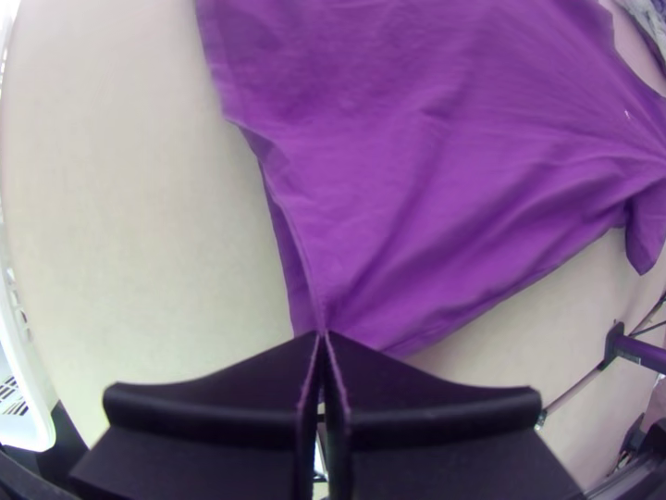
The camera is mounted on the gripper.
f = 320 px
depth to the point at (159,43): 18.6 cm.
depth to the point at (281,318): 21.5 cm.
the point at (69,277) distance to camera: 18.7 cm.
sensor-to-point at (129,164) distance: 19.1 cm.
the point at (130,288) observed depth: 19.6 cm.
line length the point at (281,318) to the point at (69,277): 17.5 cm.
